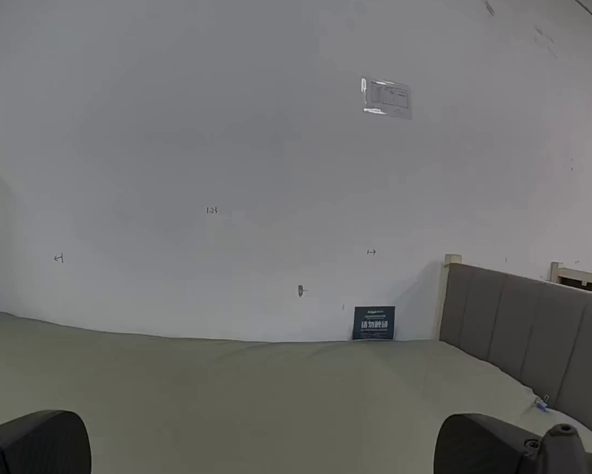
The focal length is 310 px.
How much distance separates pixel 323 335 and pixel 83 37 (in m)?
1.66

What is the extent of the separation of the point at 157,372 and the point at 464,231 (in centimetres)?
130.3

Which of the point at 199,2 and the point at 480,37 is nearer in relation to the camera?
the point at 199,2

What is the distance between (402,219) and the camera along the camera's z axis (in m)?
1.21

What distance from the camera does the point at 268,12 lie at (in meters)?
1.09

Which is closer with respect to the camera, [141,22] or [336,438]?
[336,438]

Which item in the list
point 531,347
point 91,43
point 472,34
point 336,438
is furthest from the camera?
point 472,34

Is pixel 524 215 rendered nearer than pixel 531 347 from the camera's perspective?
No

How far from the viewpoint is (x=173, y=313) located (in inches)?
42.28

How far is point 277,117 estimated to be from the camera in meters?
1.12

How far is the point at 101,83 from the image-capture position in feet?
3.28

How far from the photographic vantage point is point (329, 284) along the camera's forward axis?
116.6 cm

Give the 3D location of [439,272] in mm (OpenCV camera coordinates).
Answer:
(616, 142, 1238)

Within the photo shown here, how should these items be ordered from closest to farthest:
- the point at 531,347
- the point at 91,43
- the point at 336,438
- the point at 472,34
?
the point at 336,438
the point at 531,347
the point at 91,43
the point at 472,34

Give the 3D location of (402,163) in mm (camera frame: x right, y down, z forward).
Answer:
(434, -300, 1199)

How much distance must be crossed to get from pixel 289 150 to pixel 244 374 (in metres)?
0.79

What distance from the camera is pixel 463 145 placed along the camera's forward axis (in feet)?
4.08

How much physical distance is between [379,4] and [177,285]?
152.8 centimetres

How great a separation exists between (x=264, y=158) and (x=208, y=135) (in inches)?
8.89

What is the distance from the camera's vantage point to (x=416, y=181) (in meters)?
1.21

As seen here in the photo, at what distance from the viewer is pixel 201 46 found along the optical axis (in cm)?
105.9

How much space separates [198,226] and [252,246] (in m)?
0.21

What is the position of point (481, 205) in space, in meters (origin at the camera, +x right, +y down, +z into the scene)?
(0.852, -0.156, 1.266)
